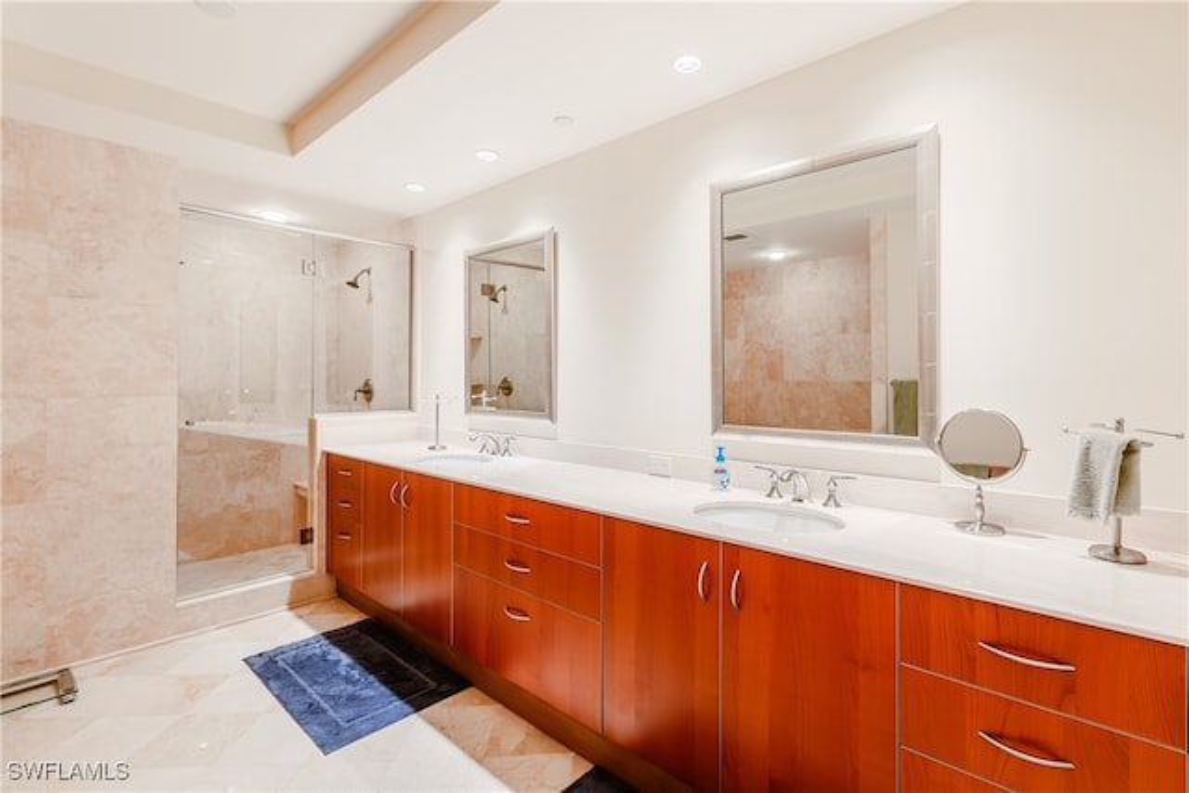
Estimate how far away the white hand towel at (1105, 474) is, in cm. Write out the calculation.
Edge pixels: (1103, 428), (1103, 522)
Real size ≈ 21.6 cm
Size in the image = 522 - 428 = 94 px
Focal length ≈ 560 px
Distance = focal length × real size / size in the image = 560 × 21.6 / 94 = 128.7 cm
